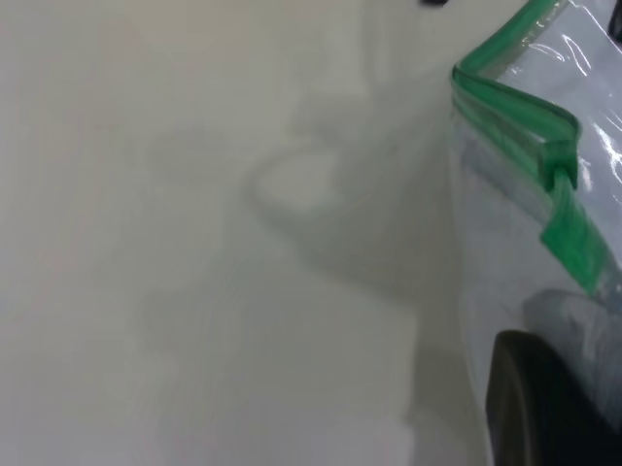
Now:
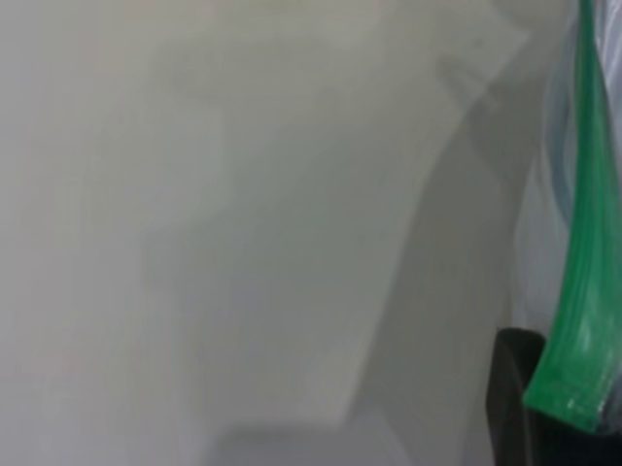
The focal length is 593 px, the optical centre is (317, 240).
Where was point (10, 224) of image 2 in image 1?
out of view
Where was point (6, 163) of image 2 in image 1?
out of view
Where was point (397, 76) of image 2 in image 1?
[325, 207]
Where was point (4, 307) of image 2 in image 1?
out of view
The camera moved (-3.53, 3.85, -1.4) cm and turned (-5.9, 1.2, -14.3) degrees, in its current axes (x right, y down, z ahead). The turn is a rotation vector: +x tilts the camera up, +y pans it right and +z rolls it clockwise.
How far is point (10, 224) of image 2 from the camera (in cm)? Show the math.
Match in image 1: out of view, so can't triangulate
Estimated depth ≈ 28.0 cm
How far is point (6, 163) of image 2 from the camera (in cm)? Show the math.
Match in image 1: out of view, so can't triangulate
Estimated depth ≈ 29.0 cm
